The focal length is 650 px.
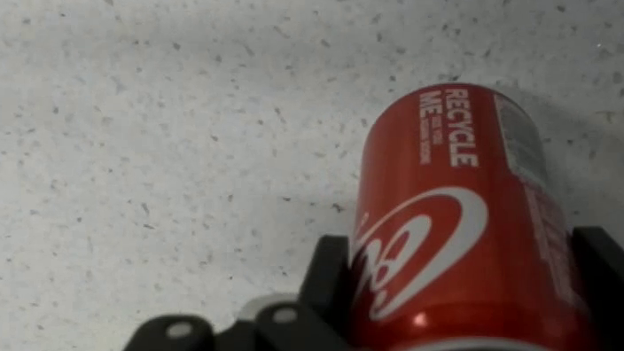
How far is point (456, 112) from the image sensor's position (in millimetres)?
175

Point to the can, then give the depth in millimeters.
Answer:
(458, 167), 155 millimeters

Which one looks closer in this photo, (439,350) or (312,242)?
(439,350)

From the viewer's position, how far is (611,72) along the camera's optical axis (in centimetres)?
19.8

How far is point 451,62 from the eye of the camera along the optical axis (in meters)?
0.205

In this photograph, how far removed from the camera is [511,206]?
0.144 meters

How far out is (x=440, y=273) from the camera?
0.130 metres

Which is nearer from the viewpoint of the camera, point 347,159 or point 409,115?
point 409,115

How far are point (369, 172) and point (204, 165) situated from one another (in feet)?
0.272

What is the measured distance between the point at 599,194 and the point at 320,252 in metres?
0.118

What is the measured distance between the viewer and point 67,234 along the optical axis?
10.56 inches

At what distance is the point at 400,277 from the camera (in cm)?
13.5

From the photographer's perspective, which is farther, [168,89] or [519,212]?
[168,89]

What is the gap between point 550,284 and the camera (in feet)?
0.425

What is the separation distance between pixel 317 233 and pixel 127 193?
7.5 cm

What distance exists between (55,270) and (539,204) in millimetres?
211

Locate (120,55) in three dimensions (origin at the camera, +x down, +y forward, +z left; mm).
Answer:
(-40, 223, 65)

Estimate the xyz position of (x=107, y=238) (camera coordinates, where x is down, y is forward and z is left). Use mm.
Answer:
(26, 266, 83)
